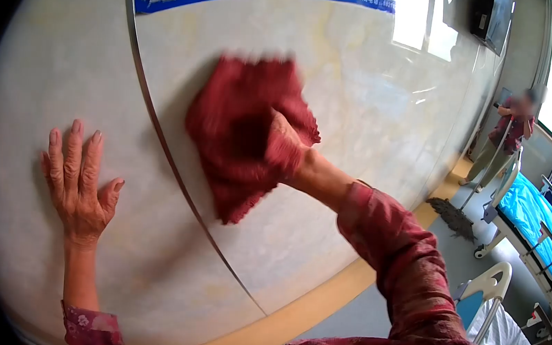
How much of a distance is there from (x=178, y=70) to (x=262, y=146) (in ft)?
0.403

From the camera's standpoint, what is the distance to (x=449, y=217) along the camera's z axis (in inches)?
51.80

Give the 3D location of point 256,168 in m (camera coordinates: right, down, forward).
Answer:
(-0.024, -0.005, 0.253)

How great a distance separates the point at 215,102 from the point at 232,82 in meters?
0.025

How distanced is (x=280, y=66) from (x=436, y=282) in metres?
0.299

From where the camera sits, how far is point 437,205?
141.3 centimetres

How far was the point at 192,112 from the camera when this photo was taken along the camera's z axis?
192mm

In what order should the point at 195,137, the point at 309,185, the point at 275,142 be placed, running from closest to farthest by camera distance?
1. the point at 195,137
2. the point at 275,142
3. the point at 309,185

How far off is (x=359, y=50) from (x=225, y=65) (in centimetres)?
20.5

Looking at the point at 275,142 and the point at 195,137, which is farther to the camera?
the point at 275,142

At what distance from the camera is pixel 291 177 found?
269 millimetres

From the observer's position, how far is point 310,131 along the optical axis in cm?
31.2

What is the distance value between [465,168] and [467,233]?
1.118 m

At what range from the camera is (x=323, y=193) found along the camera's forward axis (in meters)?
0.274

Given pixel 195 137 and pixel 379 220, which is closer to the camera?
pixel 195 137

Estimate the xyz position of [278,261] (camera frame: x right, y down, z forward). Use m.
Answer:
(0.004, 0.241, 0.543)

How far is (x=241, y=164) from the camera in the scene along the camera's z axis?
0.240 metres

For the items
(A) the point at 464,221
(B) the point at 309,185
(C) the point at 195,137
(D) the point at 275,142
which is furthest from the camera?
(A) the point at 464,221

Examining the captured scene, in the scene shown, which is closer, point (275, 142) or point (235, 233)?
point (275, 142)

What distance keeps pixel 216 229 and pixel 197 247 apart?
0.053m

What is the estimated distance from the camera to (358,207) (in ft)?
0.854

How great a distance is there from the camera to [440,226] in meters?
1.292

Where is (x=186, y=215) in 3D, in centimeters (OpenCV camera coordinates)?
(-13.4, 6.3, 29.0)
